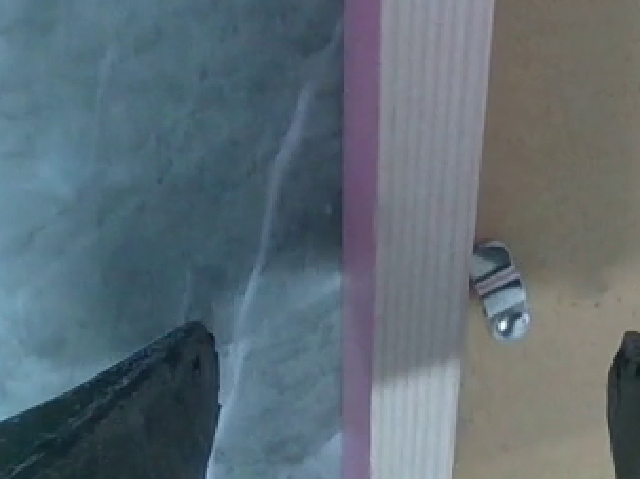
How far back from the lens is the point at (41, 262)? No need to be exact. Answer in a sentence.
The point at (41, 262) appears at a camera distance of 14 centimeters.
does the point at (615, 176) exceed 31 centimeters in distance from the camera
No
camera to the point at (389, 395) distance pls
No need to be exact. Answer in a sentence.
From where the picture was taken, the point at (389, 395) is about 16 centimeters away.
